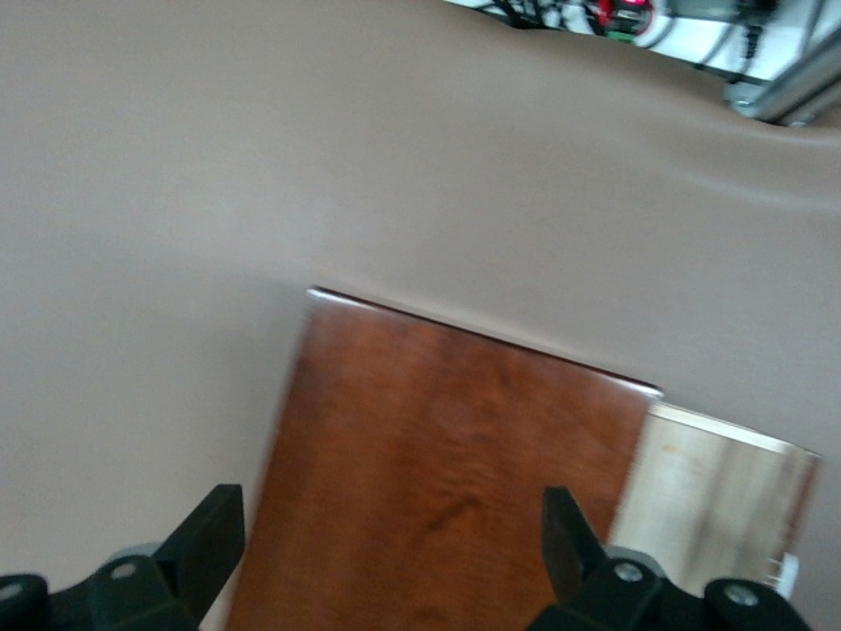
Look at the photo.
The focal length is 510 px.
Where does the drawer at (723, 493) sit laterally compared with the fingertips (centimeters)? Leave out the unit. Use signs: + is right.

25.9

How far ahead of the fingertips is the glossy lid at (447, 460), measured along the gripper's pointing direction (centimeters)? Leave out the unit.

19.9

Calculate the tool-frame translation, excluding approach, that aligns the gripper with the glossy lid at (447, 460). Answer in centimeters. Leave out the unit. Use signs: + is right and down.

(2.6, 5.6)

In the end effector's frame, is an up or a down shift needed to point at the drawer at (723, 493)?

down

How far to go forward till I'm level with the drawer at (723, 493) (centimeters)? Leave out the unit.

24.9

